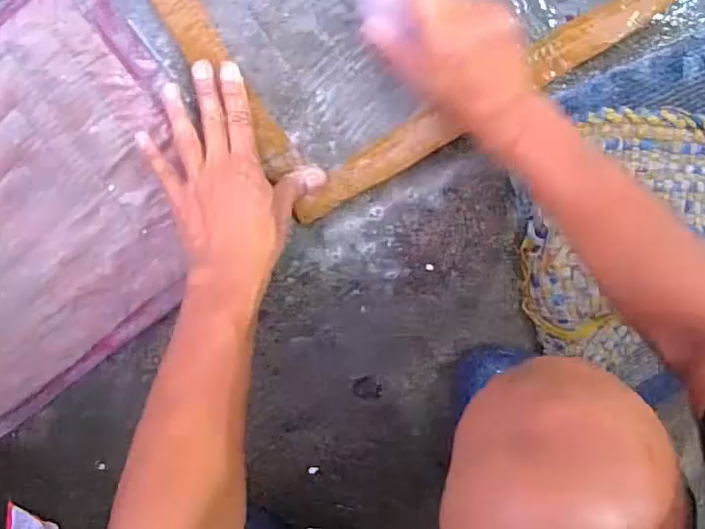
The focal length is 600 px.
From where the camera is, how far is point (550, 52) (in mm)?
488

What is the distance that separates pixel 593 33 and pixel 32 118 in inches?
20.36

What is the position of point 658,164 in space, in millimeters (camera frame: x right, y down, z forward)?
(302, -91, 534)

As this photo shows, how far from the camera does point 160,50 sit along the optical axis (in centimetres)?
47.3

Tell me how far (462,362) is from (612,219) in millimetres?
275

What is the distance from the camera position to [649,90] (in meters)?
0.510

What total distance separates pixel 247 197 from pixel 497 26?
0.750 feet

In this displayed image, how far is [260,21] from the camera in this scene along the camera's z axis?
0.460 m

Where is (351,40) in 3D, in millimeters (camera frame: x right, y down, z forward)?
(-2, -185, 474)

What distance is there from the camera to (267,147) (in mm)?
505

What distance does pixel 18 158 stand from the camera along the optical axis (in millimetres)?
495

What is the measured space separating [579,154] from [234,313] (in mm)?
273

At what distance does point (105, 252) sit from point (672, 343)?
1.585 ft

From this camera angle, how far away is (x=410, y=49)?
0.430 meters

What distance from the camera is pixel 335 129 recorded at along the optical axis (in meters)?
0.504

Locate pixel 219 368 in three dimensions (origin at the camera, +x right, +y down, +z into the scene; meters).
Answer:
(-0.085, 0.068, 0.379)

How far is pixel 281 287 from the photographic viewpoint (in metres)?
0.573
